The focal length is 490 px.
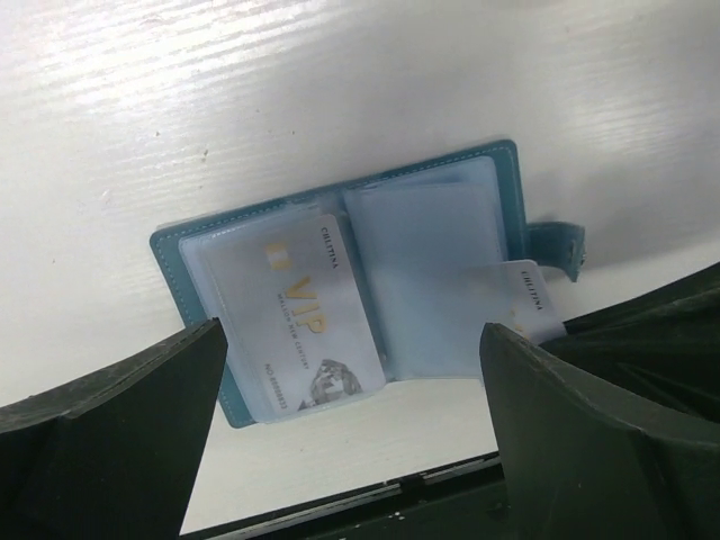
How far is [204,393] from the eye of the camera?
13.2 cm

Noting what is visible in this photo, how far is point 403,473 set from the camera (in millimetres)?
272

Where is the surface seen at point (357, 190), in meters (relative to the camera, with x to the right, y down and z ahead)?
(-0.001, -0.032, 0.198)

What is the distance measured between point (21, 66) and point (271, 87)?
0.293 feet

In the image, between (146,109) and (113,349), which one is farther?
(113,349)

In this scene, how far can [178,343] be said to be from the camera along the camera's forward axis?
0.388 feet

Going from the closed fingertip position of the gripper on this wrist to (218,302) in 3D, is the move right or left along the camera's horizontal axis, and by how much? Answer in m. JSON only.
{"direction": "left", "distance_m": 0.059}

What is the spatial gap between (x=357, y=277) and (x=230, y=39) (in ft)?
0.34

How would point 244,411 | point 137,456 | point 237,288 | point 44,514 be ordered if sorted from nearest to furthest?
1. point 44,514
2. point 137,456
3. point 237,288
4. point 244,411

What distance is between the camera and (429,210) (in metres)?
0.20

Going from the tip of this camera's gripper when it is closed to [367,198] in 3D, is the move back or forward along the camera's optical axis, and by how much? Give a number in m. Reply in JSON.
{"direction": "forward", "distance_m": 0.048}

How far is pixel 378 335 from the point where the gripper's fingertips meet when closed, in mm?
77

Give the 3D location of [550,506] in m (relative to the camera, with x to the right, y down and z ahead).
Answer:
(0.036, 0.044, 0.090)

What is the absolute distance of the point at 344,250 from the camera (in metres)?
0.20

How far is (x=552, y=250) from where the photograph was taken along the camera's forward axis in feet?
0.70

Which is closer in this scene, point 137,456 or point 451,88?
point 137,456

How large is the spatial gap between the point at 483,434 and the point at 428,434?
32 millimetres

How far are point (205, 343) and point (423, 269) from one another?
0.352 feet

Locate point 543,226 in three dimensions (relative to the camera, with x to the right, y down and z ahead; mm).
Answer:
(83, -20, 219)

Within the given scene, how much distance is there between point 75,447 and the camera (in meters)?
0.07

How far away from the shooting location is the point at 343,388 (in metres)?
0.23

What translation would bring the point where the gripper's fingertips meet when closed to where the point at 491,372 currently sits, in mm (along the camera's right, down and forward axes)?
(38, 10, -16)

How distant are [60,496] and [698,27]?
25.9 centimetres

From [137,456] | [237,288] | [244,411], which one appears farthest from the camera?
[244,411]

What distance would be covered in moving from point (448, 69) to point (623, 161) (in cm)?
9.1

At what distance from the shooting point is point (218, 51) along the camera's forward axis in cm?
18.3

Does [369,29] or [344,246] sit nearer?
[369,29]
